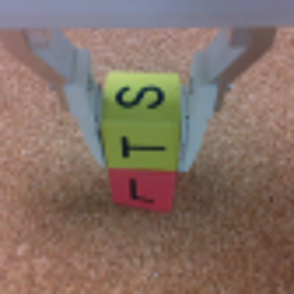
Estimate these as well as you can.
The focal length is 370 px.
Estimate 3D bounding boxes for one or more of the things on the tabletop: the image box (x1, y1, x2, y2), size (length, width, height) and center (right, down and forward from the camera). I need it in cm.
- red letter block: [108, 168, 178, 214], [3.5, 0.8, 3.1], [-0.2, 2.4, 19.6] cm

